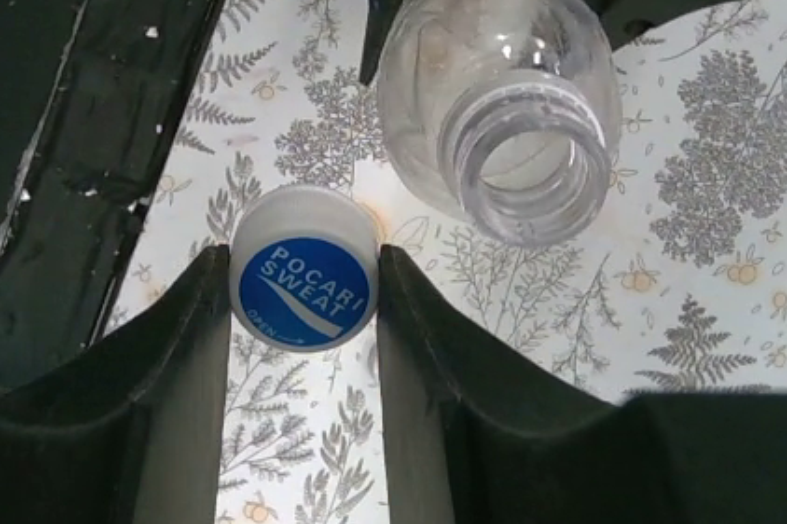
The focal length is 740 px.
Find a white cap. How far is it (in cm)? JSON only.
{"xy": [306, 245], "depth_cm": 13.1}
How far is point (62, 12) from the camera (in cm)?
39.6
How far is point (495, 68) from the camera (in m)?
0.148
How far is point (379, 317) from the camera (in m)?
0.104
